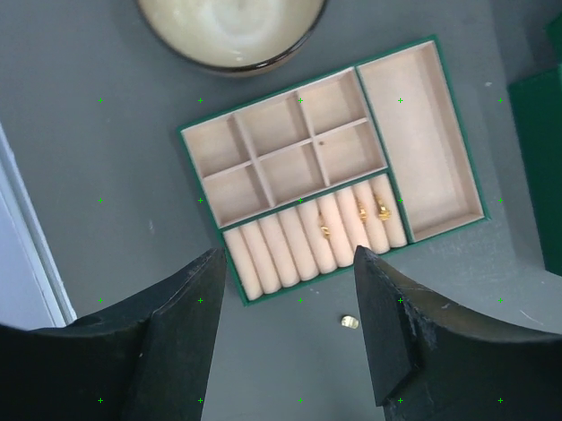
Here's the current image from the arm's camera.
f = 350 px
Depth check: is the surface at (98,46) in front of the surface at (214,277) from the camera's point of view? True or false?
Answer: false
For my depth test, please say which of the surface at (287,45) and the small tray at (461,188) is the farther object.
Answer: The small tray at (461,188) is the more distant one.
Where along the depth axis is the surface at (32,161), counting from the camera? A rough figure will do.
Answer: Approximately 12 inches.
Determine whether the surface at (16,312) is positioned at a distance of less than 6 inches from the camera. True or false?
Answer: false
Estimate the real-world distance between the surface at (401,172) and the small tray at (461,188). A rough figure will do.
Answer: approx 2 inches
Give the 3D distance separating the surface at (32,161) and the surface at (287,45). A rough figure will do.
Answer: It comes to 9 inches.
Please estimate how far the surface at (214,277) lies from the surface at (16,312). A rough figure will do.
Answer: Estimated: 11 inches.
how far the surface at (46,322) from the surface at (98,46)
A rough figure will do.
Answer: About 10 inches.
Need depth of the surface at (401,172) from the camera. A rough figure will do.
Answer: Its depth is about 12 inches.
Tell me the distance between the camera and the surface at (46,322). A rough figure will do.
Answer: Maybe 13 inches.
